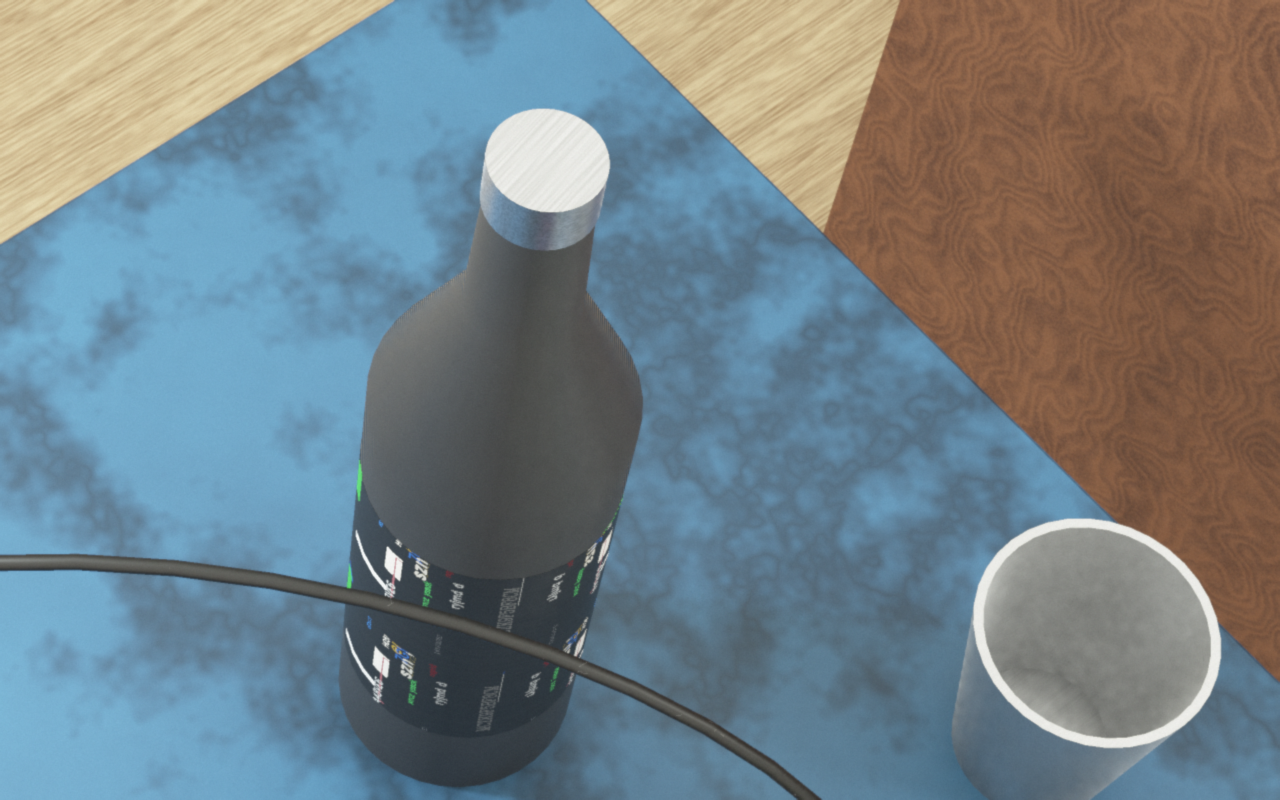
[request] depth of the cup @ (1079, 660)
Roughly is fine.
[reply] ~100cm
[request] Estimate the real-world distance between the surface at (1034, 428) and the bottle @ (491, 473). Roughly is fine.
[reply] ~89cm
[request] Give me the depth of the bottle @ (491, 473). Roughly is fine.
[reply] ~80cm
[request] How far off is the surface at (1034, 428) from whoever took this picture? Roughly is fine.
[reply] ~165cm
[request] Let me know whether the surface at (1203, 639) is farther from the camera than 160cm. (yes/no)
[reply] No
[request] How far is the surface at (1072, 635) from where the picture was taken? Roughly is fine.
[reply] ~99cm
